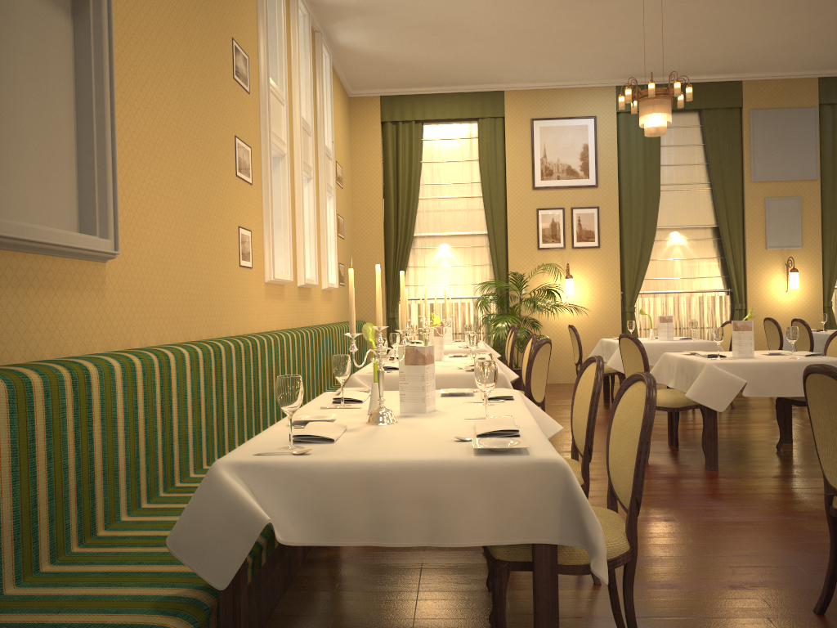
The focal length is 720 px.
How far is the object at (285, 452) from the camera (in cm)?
218.4
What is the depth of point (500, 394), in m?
3.418
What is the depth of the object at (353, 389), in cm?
372.6
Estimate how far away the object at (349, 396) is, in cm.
345.5
